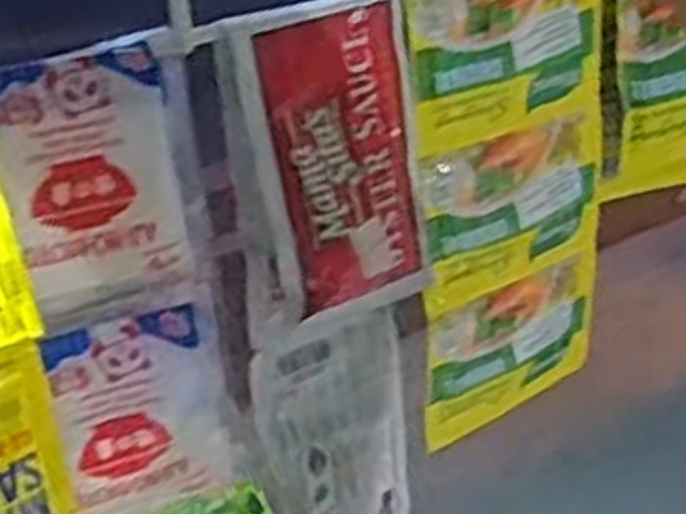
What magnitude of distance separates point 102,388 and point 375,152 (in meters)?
0.11

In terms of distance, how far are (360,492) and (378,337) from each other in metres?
0.06

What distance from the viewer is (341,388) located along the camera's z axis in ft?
1.47

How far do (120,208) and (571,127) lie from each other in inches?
7.15

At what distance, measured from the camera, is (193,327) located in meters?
0.38

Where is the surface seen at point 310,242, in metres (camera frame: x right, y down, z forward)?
(-0.010, -0.005, 0.397)

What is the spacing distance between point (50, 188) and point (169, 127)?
0.127ft

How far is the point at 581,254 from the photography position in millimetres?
475

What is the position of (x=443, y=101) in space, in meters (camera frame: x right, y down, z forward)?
(0.035, -0.055, 0.407)

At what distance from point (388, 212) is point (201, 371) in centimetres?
8.0

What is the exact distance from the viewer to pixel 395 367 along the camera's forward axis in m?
0.46

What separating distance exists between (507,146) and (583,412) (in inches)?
57.94

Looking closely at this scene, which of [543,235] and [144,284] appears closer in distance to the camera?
[144,284]

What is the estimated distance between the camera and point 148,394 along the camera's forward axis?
1.248 feet

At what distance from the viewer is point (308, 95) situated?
0.38 meters

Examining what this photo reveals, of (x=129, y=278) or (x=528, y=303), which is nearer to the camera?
(x=129, y=278)

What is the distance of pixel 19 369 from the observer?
349 mm

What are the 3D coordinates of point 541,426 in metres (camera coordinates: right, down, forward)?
(0.324, 0.275, 1.886)

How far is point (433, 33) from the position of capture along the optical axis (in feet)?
1.30

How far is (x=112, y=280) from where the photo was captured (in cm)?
36.1

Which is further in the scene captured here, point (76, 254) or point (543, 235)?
point (543, 235)
